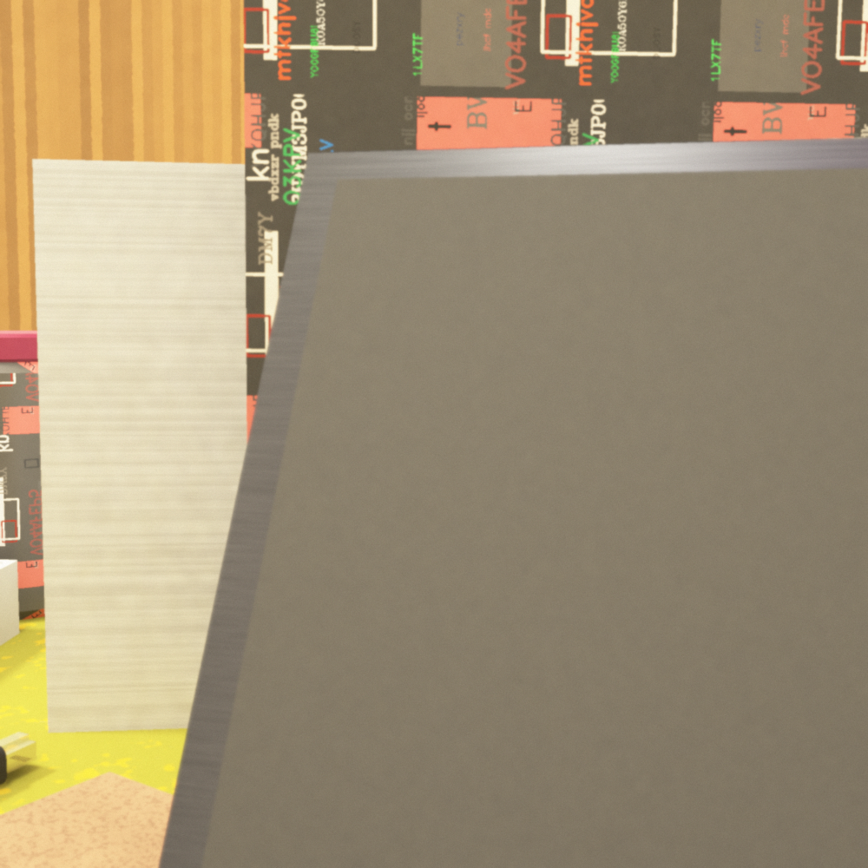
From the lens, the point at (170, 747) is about 44 centimeters away.
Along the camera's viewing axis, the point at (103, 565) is 44 centimeters out.
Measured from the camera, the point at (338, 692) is 22 centimeters away.
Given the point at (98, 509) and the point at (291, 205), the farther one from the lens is the point at (98, 509).
